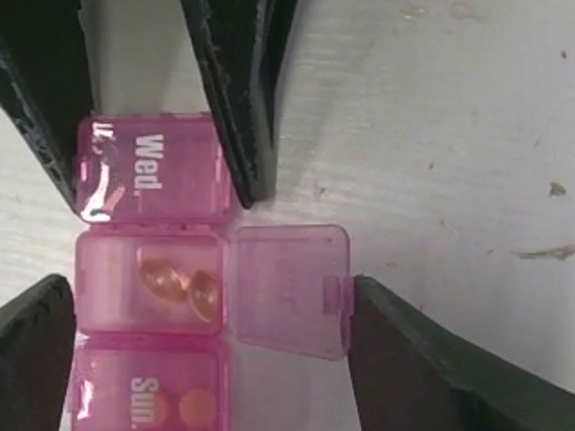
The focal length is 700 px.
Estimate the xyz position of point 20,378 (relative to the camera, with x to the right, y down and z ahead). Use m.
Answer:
(-0.043, 0.026, 0.108)

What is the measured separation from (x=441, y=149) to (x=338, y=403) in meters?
0.073

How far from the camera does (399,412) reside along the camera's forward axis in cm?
11.2

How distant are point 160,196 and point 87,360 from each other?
0.147ft

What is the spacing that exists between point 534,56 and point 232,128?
85 mm

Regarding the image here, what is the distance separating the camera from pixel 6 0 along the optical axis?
0.148m

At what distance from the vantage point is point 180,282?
17.3 cm

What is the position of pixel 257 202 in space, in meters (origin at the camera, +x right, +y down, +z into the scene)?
(-0.009, -0.004, 0.194)

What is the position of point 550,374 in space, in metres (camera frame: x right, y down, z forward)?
(0.066, 0.040, 0.185)

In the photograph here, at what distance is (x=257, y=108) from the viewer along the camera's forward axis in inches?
6.41

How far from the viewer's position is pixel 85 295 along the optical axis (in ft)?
0.570

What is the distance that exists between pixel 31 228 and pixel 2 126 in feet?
0.107

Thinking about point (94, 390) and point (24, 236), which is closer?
point (94, 390)

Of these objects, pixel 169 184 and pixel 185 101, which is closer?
pixel 169 184

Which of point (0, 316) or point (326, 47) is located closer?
point (0, 316)

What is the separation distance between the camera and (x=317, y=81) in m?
0.195

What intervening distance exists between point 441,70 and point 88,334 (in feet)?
0.380

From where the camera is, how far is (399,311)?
4.93 inches

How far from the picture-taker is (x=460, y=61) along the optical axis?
19.2 centimetres

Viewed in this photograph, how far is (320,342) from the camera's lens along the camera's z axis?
163 mm

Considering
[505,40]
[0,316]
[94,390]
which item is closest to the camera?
[0,316]

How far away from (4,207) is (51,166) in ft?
0.127

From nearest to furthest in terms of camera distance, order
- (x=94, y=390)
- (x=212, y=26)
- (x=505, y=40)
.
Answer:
1. (x=212, y=26)
2. (x=94, y=390)
3. (x=505, y=40)
